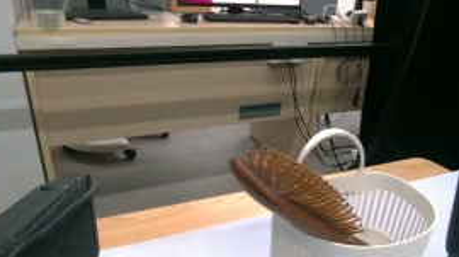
- If each half of the frame held a separate inventory, which half's inventory, right or left, would contain the handle?
- right
- Suppose the handle moved straight down the image without any sideways drift. Would it end up in the left half of the frame?
- no
- Which is safer from a crop that removes the top part of the photo, the wooden hairbrush or the handle?
- the wooden hairbrush
